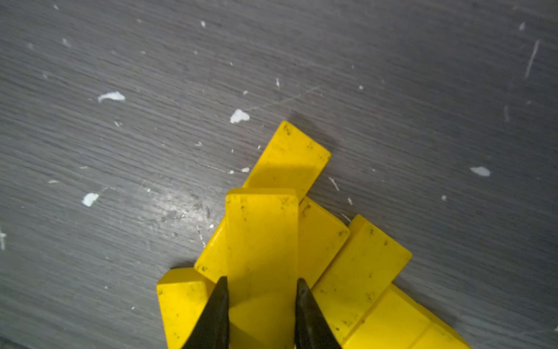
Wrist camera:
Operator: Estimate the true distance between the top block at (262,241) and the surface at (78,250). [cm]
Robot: They're about 13.0 centimetres apart.
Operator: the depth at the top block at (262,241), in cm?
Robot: Its depth is about 7.5 centimetres.
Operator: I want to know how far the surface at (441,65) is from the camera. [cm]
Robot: Approximately 9.8 centimetres.
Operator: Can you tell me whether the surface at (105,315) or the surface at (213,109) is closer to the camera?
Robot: Pretty sure it's the surface at (213,109).
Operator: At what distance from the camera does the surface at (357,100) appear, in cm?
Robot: I'd estimate 10.2 centimetres.
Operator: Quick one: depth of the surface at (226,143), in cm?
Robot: Close to 10.9 centimetres.
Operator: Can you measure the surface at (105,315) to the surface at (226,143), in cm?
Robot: I get 13.4 centimetres.
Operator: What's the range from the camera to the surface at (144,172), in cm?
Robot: About 11.4 centimetres from the camera.
